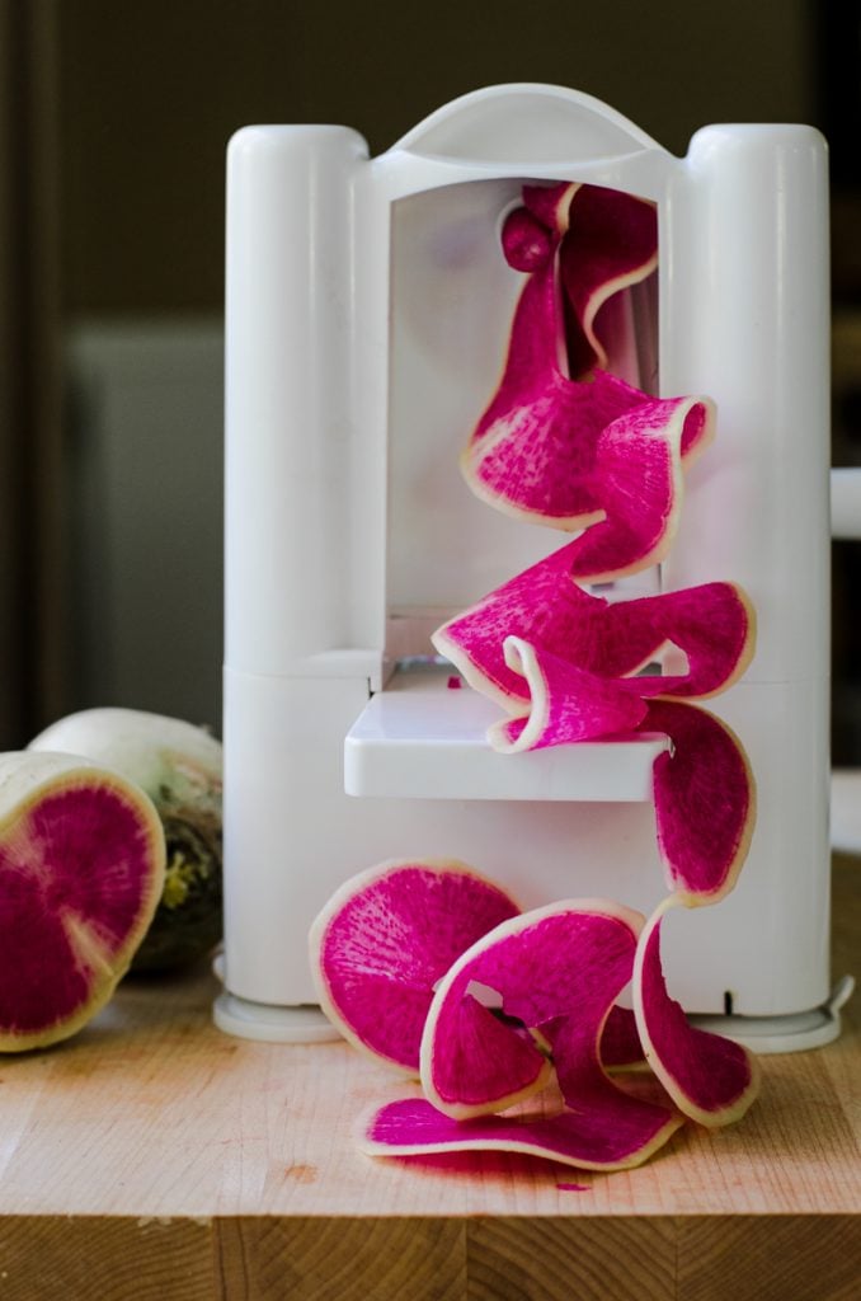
Input: how far away is the vertical support column at (287, 543) from the camera in this shot
A rough figure will do. Don't use digits.
Output: twenty-three inches
Input: Can you tell me whether the radish slice at (520, 1136) or the white spiralizer is closer to the camera?
Output: the radish slice
Input: Estimate how far the white spiralizer at (424, 546) lies from the radish slice at (520, 1136) in the physical scene. A rough figure will do. Don't use digits.
Output: six inches
Input: What's the depth to the curved top arch? A rough figure will do. Don't use digits.
Output: twenty-three inches
Input: What distance separates the spot at pixel (10, 1081) from the camera? A rough figure will do. Don't use digits.
Output: twenty-three inches
